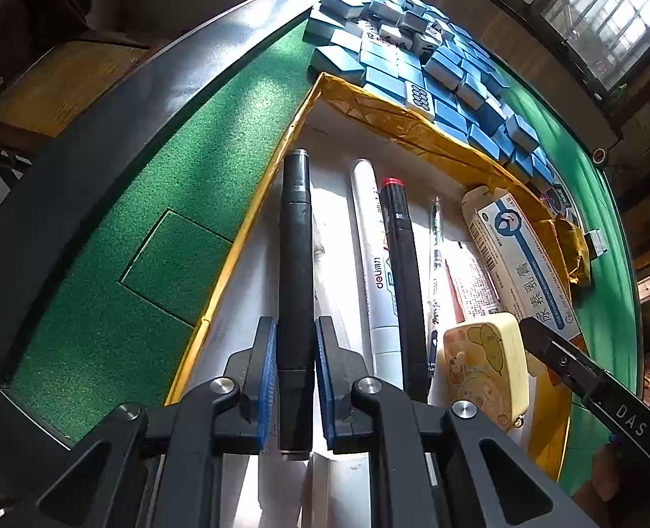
Query: From where this photo was taken, how far away is the box seen at (x=522, y=257)? (in m)
Result: 0.177
Query: Please report the distance between the lens and the yellow case seen at (x=486, y=368). (in m)
Result: 0.138
Query: I need to know if point (x=291, y=209) is closer than 0.09 m to the camera. (yes/no)
Result: No.
Query: Are the camera and the white marker seen at (x=373, y=257) separated by more than 0.065 m? (yes/no)
Result: Yes.
Query: What's the length of the vector from point (x=66, y=412) to the white marker seen at (x=373, y=257)? (in m)
Result: 0.175
